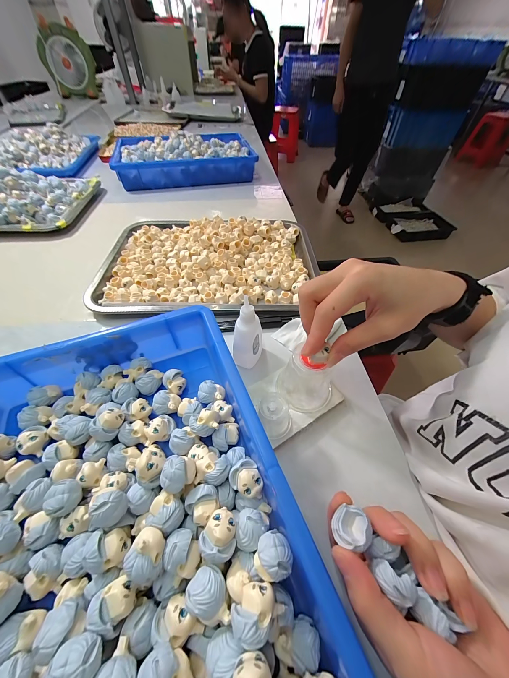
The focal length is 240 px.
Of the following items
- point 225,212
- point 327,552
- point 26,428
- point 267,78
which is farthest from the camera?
point 267,78

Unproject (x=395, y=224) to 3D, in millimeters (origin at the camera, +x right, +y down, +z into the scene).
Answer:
(1132, -919, 1960)

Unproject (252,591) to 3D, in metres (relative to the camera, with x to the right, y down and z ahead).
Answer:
(-0.001, 0.147, 0.142)

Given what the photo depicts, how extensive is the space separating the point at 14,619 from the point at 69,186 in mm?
741

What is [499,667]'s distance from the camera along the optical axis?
0.401ft

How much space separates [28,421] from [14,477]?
0.161ft

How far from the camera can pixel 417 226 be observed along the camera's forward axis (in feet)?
6.468

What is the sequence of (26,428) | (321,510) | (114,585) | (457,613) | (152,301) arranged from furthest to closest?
(152,301) → (26,428) → (321,510) → (114,585) → (457,613)

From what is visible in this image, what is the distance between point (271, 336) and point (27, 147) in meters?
0.897

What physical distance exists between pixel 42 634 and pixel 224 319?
30.0 cm

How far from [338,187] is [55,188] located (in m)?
2.164

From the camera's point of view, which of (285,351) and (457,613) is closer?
(457,613)

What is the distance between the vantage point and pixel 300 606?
16.7 centimetres

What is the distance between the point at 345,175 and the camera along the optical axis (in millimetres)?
2019

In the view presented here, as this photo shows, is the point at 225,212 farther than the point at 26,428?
Yes

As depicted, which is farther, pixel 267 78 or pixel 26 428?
pixel 267 78

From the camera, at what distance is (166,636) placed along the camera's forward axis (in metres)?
0.142

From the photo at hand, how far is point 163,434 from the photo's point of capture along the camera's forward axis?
22.6 centimetres

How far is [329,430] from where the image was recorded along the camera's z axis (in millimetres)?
253

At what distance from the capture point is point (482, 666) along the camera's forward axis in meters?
0.123

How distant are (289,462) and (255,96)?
2.247 metres

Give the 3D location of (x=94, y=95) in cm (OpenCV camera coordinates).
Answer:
(-82.9, -126.3, 126.6)

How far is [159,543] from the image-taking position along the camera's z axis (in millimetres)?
159
